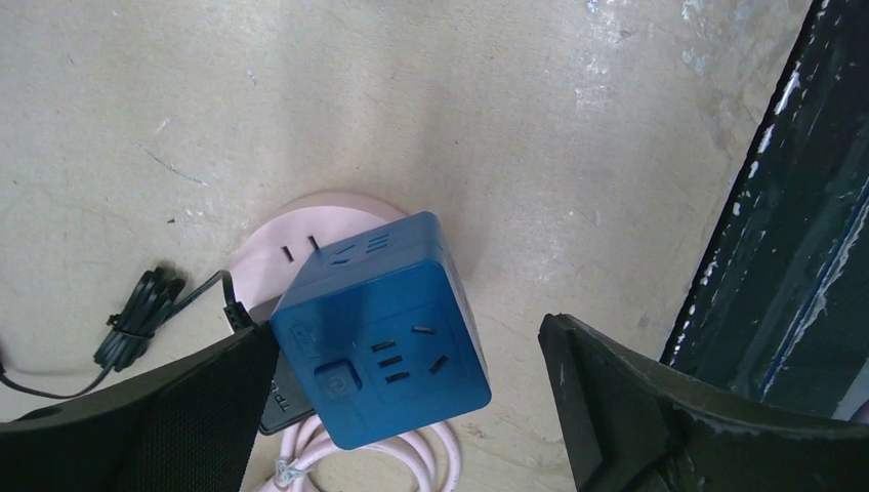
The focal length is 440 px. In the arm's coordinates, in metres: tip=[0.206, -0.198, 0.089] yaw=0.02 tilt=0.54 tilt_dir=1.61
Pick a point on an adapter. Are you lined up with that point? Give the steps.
Adapter: at (372, 318)
Where the gripper would land: (417, 322)
Gap right in the image ≈ -0.014 m
Gap up in the image ≈ 0.006 m
Image right, in the arm's axes = (cos(yaw), sin(yaw)) = (cos(0.02), sin(0.02)) = (1.000, 0.020)
Image up, in the arm's axes = (-sin(yaw), cos(yaw)) = (-0.020, 1.000)
Move = gap right × image right + gap up × image up = -0.014 × (1.000, 0.020) + 0.006 × (-0.020, 1.000) = (-0.014, 0.006) m
Target = tip + move = (0.206, -0.198) + (-0.014, 0.006) = (0.192, -0.192) m
Distance to move = √((-0.014)² + 0.006²) = 0.015 m
Lined up (within 0.02 m)? 0.015 < 0.02, so yes
